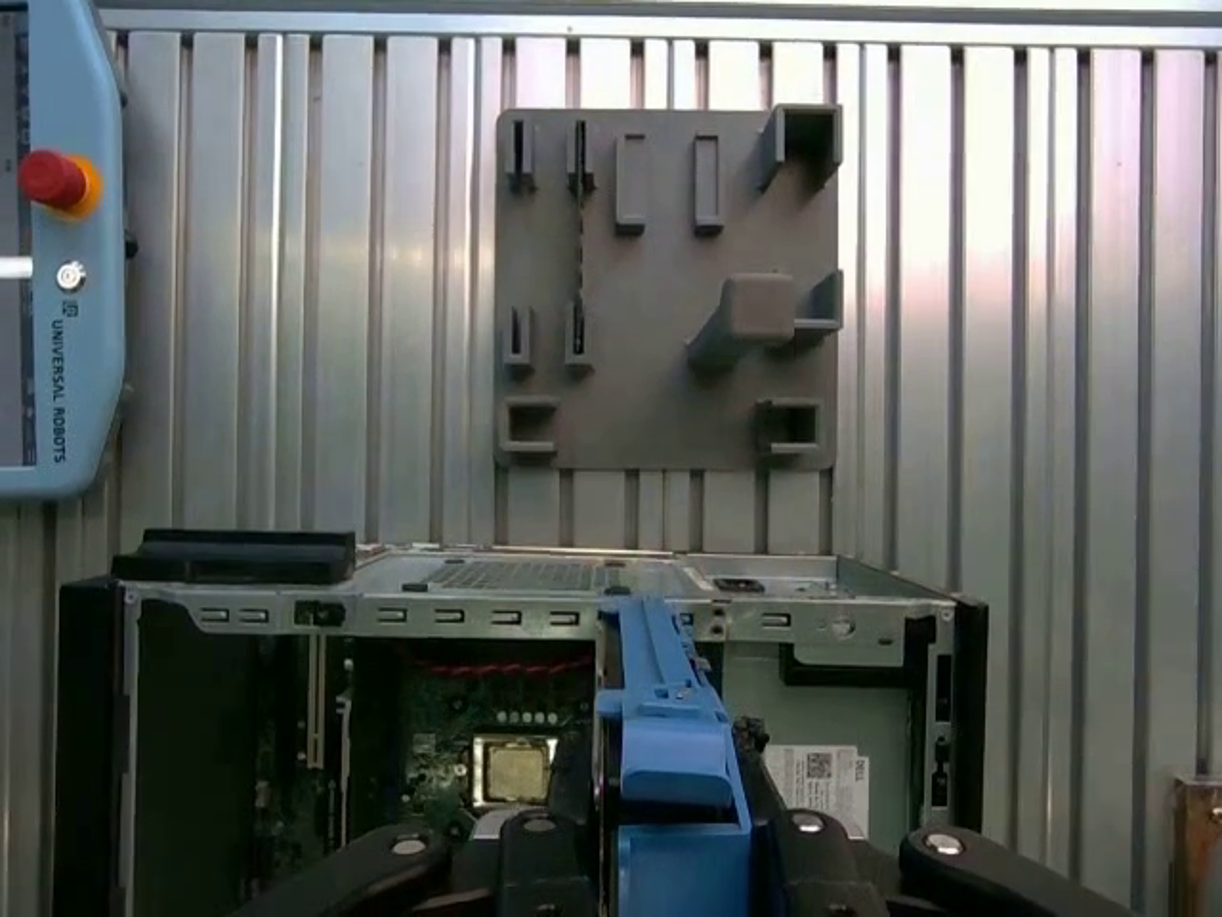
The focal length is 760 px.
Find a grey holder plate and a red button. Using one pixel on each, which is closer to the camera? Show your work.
Grey holder plate: pixel (669, 277), depth ≈ 45.3 cm
Red button: pixel (52, 180), depth ≈ 39.8 cm
Compare the depths: 39.8 < 45.3
Answer: red button
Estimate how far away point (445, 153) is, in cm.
46.0
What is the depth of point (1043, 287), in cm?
46.4
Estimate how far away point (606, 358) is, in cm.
45.3
